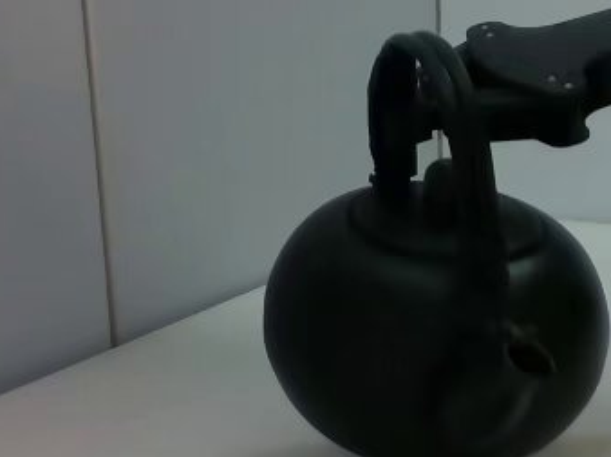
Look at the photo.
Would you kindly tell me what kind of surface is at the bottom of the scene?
It is a plain white, flat surface.
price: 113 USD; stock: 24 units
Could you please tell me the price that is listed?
113 USD
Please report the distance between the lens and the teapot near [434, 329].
13.8 in
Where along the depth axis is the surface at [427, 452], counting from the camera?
14.4 in
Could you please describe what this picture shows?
A dark, rounded kettle or teapot with a tall looped handle and a short spout is on a white surface beside pale panelled walls, with a black gripper reaching in at its handle.
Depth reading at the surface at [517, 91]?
16.3 in
